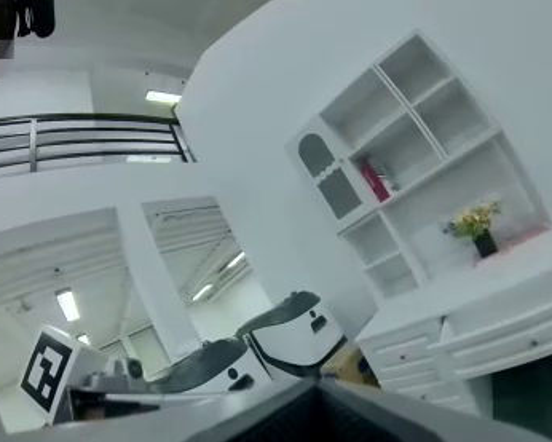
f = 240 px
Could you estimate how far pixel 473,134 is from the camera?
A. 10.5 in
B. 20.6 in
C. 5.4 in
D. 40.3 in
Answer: D. 40.3 in
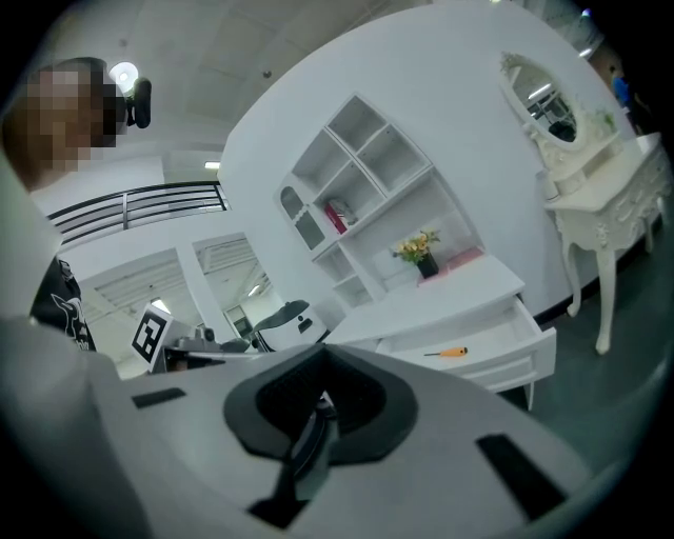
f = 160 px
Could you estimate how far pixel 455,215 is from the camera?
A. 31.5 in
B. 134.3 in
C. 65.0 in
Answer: A. 31.5 in
